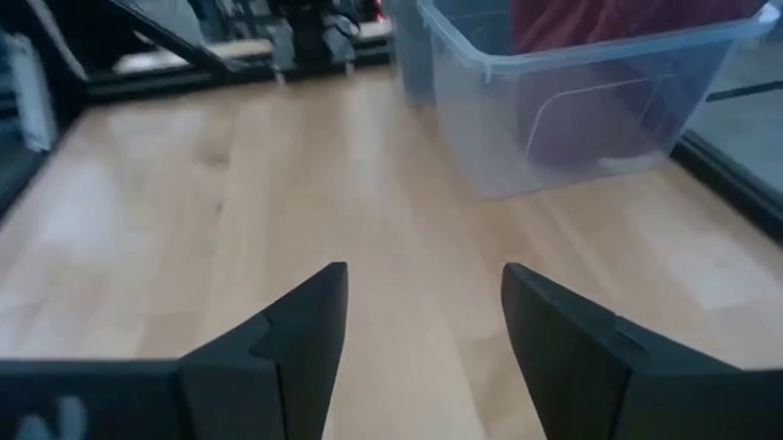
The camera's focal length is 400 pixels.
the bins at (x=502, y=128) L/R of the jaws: right
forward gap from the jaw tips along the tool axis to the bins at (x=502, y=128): 10 inches
